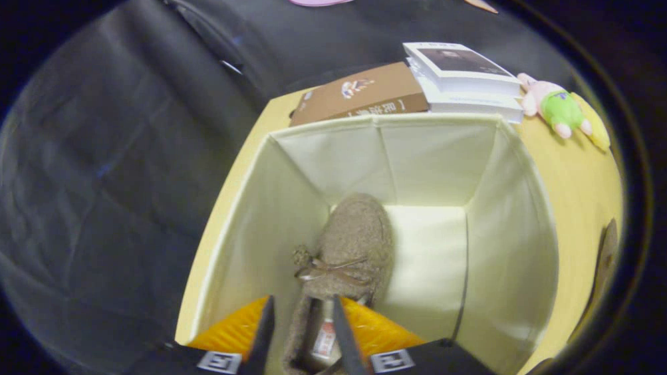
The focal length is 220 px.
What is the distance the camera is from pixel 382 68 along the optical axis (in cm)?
39.5

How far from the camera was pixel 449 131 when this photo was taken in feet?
0.457

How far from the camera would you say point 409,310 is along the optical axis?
0.652 feet

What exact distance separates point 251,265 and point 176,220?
54.2 cm

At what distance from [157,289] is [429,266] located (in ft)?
2.249

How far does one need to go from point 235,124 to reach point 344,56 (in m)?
0.472

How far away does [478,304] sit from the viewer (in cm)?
14.1

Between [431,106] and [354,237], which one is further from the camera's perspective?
[431,106]

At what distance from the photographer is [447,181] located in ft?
0.650

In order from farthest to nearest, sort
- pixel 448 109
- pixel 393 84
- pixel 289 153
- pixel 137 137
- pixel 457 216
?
pixel 137 137
pixel 393 84
pixel 448 109
pixel 457 216
pixel 289 153

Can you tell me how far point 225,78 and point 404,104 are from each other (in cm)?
64.0

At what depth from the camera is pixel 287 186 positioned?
197 millimetres

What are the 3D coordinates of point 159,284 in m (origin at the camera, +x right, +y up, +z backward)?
(-0.501, -0.306, -0.422)

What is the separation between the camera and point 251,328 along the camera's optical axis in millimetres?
83

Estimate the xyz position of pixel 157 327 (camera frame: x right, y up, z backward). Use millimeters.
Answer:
(-532, -471, -356)

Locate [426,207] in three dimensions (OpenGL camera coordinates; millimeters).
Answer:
(116, -24, -253)

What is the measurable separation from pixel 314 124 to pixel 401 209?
16.5 cm

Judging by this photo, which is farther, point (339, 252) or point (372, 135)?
point (339, 252)

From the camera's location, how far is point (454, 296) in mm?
186

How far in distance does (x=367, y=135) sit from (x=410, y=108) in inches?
8.17

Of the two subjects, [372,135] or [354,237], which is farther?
[354,237]

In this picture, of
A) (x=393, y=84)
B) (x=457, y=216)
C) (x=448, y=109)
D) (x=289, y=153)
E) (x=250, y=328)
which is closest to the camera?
(x=250, y=328)

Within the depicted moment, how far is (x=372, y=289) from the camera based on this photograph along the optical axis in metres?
0.168
